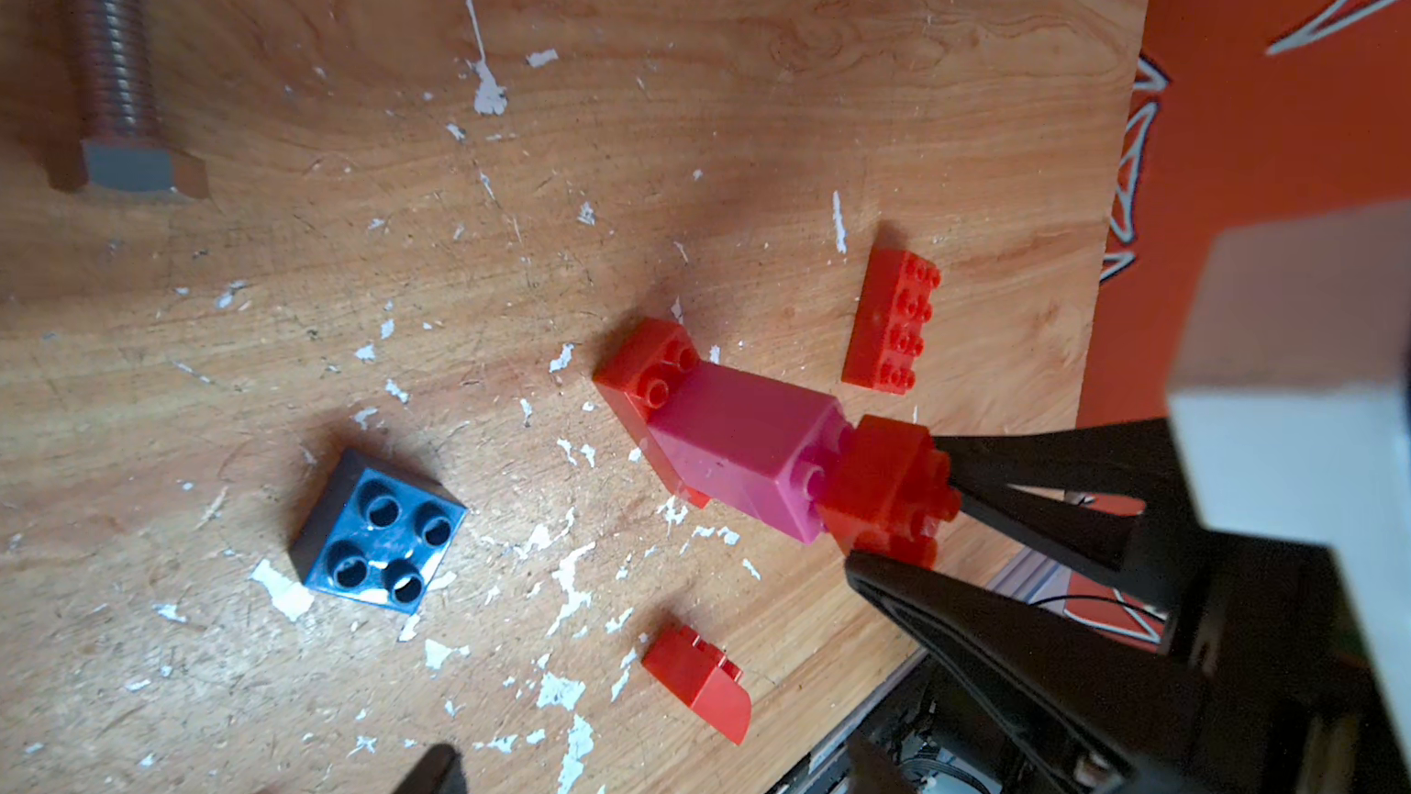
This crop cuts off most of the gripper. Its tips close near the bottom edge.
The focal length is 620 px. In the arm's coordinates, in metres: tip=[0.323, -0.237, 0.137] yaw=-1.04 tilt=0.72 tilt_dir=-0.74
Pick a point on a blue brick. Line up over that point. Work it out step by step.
Blue brick: at (383, 522)
Where the gripper would land: (411, 544)
Offset right in the image ≈ -0.007 m
Offset up in the image ≈ 0.009 m
Image right, in the arm's axes = (cos(yaw), sin(yaw)) = (cos(-1.04), sin(-1.04)) = (0.506, -0.862)
Image up, in the arm's axes = (-sin(yaw), cos(yaw)) = (0.862, 0.506)
Move = offset right · image right + offset up · image up = -0.007 · (0.506, -0.862) + 0.009 · (0.862, 0.506) = (0.004, 0.011) m
Target = tip + move = (0.323, -0.237) + (0.004, 0.011) = (0.327, -0.226) m
Length of the move = √(0.004² + 0.011²) = 0.012 m
Lined up already (within 0.02 m)? 0.012 < 0.02, so yes
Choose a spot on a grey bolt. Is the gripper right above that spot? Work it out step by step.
Grey bolt: at (126, 155)
Where the gripper would land: (411, 544)
Offset right in the image ≈ -0.045 m
Offset up in the image ≈ 0.088 m
Image right, in the arm's axes = (cos(yaw), sin(yaw)) = (cos(-1.04), sin(-1.04)) = (0.506, -0.862)
Image up, in the arm's axes = (-sin(yaw), cos(yaw)) = (0.862, 0.506)
Move = offset right · image right + offset up · image up = -0.045 · (0.506, -0.862) + 0.088 · (0.862, 0.506) = (0.053, 0.083) m
Target = tip + move = (0.323, -0.237) + (0.053, 0.083) = (0.376, -0.154) m
Length of the move = √(0.053² + 0.083²) = 0.098 m
Lined up (within 0.02 m)? 0.098 ≥ 0.02, so no
